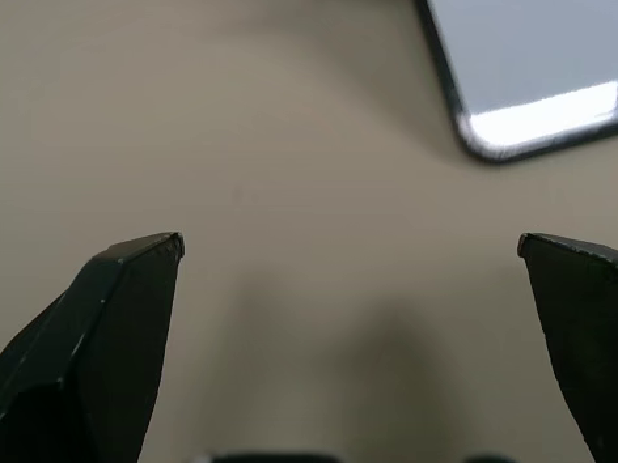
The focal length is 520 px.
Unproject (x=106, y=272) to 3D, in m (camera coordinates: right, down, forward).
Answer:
(-0.029, 0.006, 0.073)

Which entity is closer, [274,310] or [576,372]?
[576,372]

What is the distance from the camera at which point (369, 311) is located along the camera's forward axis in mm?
132

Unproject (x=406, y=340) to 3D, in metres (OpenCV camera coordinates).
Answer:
(0.023, 0.026, 0.124)

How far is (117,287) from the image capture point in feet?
0.23

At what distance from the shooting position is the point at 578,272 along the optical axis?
0.08 meters

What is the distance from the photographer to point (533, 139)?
6.10 inches

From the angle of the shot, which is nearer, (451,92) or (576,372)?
(576,372)

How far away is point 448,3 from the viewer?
0.16 metres

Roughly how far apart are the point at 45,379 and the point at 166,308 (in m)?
0.03

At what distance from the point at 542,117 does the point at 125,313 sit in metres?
0.14

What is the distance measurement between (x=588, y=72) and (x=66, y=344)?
16.6 centimetres

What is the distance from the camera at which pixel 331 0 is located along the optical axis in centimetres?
21.1

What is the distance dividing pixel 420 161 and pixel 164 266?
0.10 meters

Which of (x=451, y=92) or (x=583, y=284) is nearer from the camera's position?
(x=583, y=284)

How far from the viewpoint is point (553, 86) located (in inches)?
6.27

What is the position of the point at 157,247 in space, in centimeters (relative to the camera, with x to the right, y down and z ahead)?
(-2.6, 0.3, 8.9)

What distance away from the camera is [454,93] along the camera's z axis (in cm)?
16.0

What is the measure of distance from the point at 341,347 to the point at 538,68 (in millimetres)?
108

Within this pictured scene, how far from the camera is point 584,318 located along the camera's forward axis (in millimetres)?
81
